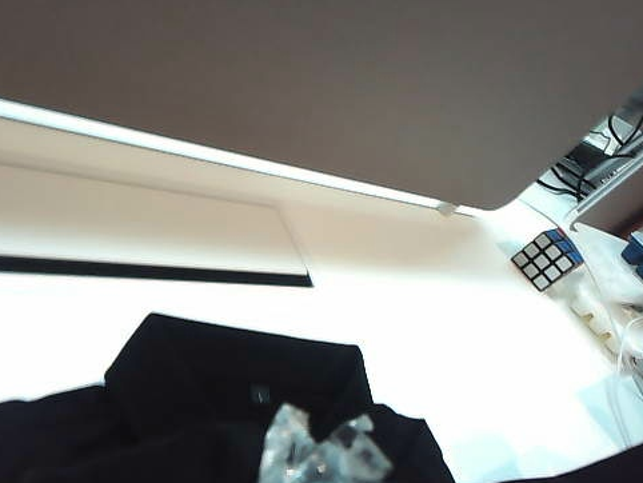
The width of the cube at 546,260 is 0.074 meters.
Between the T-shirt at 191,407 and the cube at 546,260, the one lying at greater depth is the cube.
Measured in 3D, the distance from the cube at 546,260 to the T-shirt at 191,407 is 0.613 meters.
